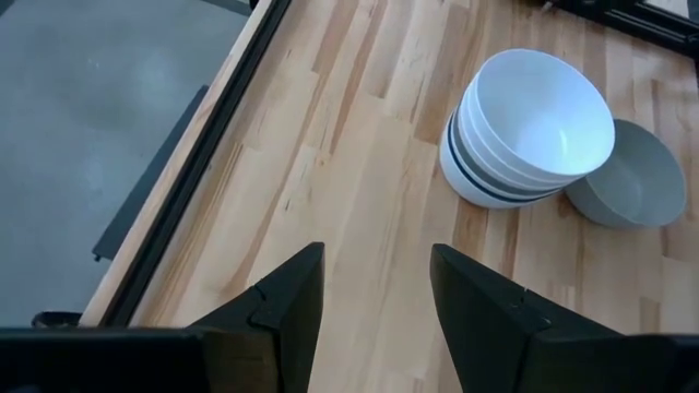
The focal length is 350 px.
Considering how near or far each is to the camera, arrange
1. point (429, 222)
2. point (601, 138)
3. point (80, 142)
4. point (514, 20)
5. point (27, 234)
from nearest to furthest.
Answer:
point (601, 138)
point (429, 222)
point (514, 20)
point (27, 234)
point (80, 142)

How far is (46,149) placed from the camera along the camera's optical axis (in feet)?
4.129

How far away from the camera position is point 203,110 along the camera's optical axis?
449 mm

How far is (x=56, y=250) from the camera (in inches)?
45.24

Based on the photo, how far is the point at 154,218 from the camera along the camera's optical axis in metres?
0.386

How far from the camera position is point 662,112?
0.605 m

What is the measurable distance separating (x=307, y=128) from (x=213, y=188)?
0.474 ft

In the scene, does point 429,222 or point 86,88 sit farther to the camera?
point 86,88

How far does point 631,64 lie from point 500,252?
0.477 metres

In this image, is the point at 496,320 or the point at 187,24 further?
the point at 187,24

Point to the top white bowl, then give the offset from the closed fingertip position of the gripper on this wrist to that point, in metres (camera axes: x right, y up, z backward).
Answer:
[545, 112], offset (0.218, 0.121, -0.304)

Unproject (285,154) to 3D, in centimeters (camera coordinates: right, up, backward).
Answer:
(-8.5, 5.8, -45.8)

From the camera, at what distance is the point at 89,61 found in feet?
4.624

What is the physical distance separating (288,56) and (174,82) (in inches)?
45.53

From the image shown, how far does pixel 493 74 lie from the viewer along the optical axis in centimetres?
38.5

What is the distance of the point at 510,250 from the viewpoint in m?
0.465

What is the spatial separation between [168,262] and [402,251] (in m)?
0.270

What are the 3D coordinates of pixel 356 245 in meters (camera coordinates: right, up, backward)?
(0.006, -0.056, -0.433)
